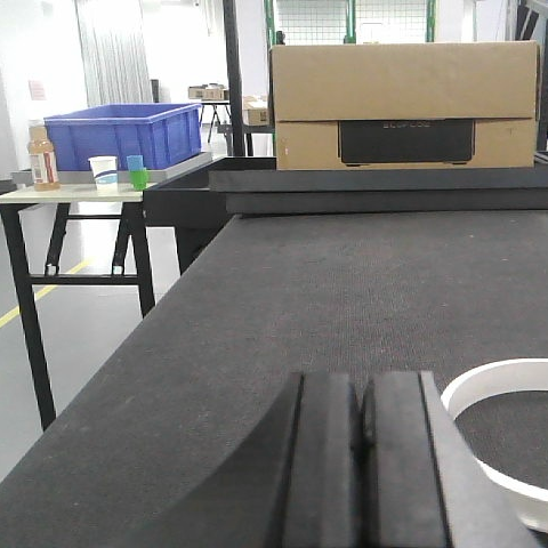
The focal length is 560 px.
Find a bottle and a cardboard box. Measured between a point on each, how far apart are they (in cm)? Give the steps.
Bottle: pixel (45, 171), depth ≈ 148.2 cm
Cardboard box: pixel (371, 105), depth ≈ 98.9 cm
Gap across the image ≈ 83.4 cm
Depth gap = 148.2 - 98.9 = 49.3 cm
Total distance = sqrt(gap across the image^2 + depth gap^2) = sqrt(83.4^2 + 49.3^2) = 96.9 cm
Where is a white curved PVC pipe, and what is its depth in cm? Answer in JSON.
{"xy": [541, 508], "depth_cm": 29.7}
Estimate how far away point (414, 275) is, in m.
0.70
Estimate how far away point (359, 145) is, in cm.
100.7
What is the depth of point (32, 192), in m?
1.48
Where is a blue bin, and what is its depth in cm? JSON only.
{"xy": [161, 131], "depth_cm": 162.7}
